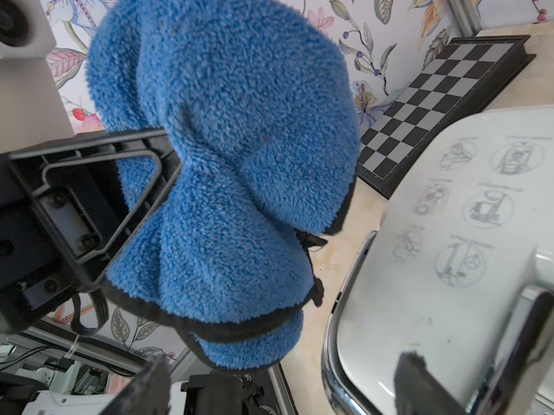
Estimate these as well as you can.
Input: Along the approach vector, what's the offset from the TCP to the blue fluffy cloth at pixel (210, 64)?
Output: Approx. 3.0 cm
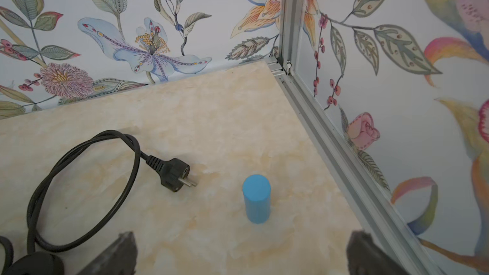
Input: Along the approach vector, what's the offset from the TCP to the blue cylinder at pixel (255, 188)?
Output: Approx. 11.1 cm
